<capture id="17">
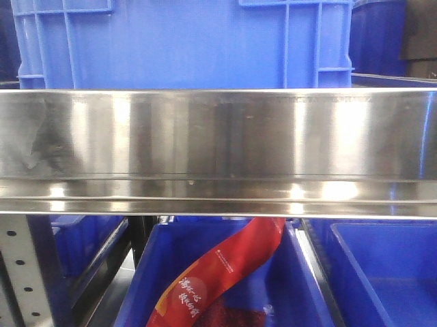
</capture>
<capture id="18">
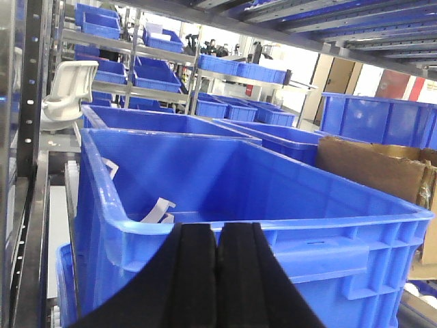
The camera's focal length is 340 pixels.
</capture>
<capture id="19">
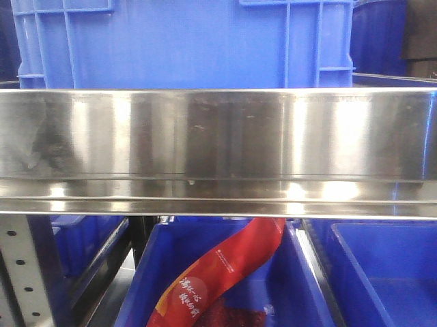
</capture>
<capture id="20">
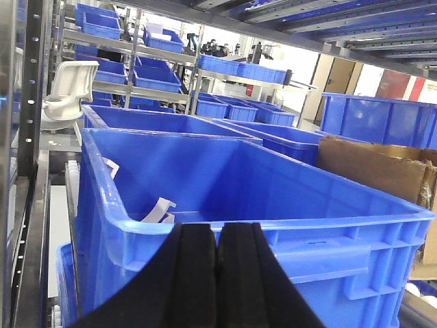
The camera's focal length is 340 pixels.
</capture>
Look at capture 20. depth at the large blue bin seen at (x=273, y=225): 263 millimetres.
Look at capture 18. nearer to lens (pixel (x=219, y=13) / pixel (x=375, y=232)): Pixel (x=375, y=232).
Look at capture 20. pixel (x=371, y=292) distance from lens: 331 millimetres.
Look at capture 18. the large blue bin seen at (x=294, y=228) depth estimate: 263 millimetres.
